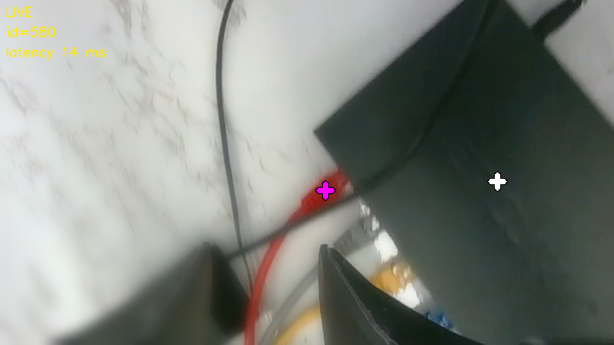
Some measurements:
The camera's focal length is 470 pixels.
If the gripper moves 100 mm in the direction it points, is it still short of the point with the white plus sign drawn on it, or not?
no
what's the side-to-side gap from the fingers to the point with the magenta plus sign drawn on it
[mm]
right by 32 mm
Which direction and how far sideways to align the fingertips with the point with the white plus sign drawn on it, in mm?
right by 98 mm
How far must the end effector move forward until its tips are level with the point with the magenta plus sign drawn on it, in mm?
79 mm
